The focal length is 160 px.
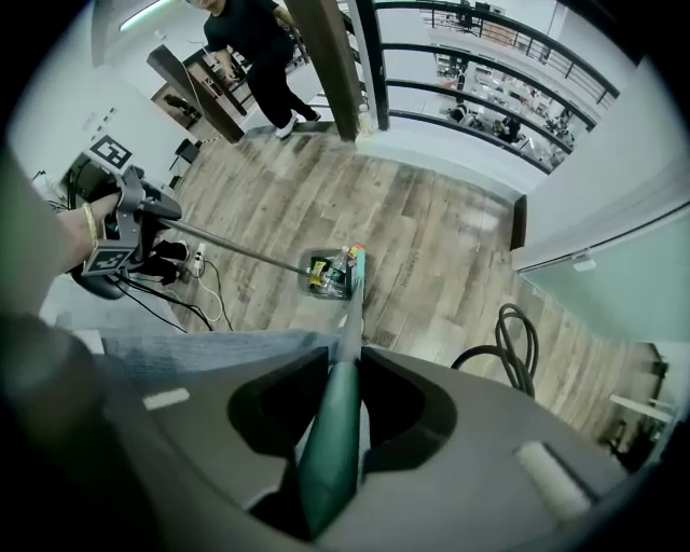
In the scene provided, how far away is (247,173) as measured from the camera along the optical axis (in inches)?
46.45

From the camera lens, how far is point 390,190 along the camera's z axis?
0.847 metres

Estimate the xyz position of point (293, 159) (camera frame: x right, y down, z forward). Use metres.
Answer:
(-0.390, -0.838, 1.067)

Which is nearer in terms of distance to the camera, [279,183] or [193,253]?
[279,183]

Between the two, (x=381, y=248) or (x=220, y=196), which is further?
(x=220, y=196)

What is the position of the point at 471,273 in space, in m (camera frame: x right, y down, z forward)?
(0.613, 0.015, 0.683)

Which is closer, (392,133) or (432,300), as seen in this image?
(432,300)

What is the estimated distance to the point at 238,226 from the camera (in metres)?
1.070

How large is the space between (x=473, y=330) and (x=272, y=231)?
1252 mm

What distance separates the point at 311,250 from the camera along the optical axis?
892 mm

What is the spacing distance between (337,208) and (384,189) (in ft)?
0.938

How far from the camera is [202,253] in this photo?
43.05 inches

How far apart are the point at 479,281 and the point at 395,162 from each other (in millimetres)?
823

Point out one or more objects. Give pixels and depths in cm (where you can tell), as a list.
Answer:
- black hose coil [515, 345]
- green broom handle [333, 453]
- pan [327, 272]: 81.4 cm

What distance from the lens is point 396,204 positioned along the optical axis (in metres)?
0.826

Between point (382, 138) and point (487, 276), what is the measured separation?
3.167ft

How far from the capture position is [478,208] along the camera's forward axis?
0.719 meters

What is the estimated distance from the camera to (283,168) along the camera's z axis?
1072 millimetres
